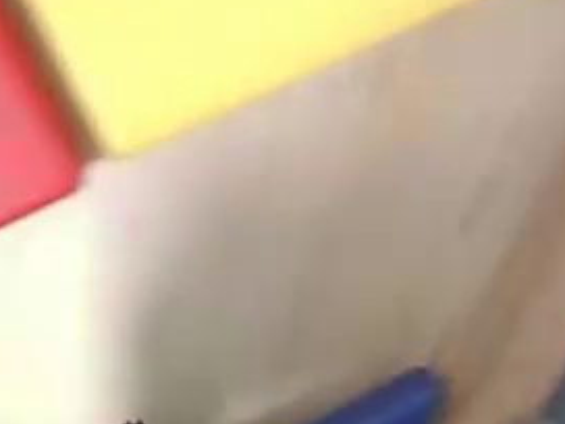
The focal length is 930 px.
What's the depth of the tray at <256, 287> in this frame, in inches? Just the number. 4.6
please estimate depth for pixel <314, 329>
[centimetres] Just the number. 11.8
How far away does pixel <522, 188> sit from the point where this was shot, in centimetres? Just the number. 11.3
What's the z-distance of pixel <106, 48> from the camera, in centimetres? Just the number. 9.9
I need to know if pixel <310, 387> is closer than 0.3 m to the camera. yes
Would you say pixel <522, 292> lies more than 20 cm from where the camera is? no
